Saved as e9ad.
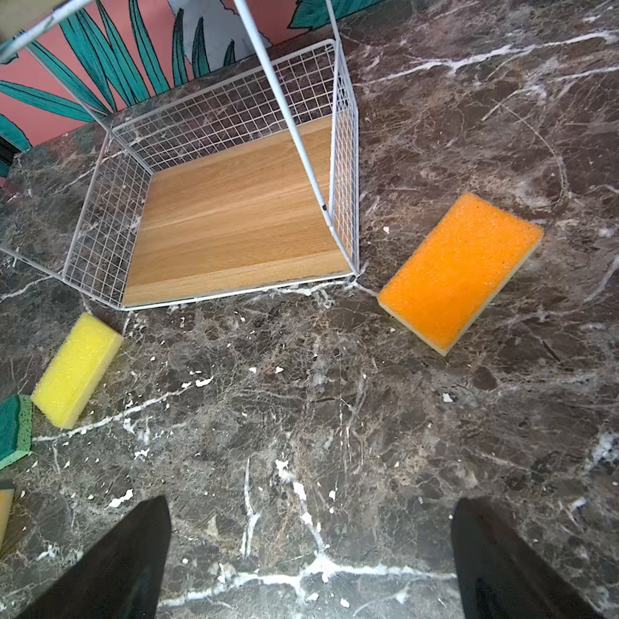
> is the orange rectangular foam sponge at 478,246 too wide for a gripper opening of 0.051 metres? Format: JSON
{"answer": true}
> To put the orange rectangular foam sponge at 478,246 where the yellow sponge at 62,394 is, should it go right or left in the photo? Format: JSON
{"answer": "left"}
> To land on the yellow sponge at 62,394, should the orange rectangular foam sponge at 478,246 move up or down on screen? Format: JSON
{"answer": "down"}
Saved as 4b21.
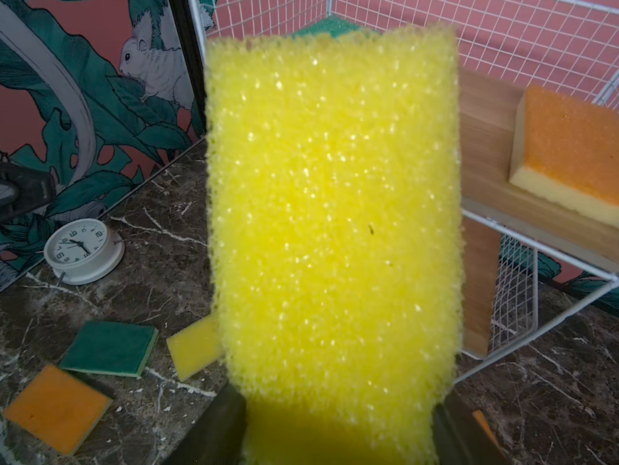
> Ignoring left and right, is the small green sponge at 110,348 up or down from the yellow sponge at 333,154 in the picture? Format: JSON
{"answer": "down"}
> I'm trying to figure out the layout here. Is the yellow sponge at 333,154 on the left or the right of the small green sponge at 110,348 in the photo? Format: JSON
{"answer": "right"}
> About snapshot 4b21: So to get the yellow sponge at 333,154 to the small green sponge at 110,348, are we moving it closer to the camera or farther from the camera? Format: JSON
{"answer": "farther"}
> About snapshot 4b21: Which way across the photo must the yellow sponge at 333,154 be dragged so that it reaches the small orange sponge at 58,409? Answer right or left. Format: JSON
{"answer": "left"}
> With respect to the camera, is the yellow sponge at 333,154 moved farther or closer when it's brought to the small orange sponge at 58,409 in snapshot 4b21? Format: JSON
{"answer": "farther"}
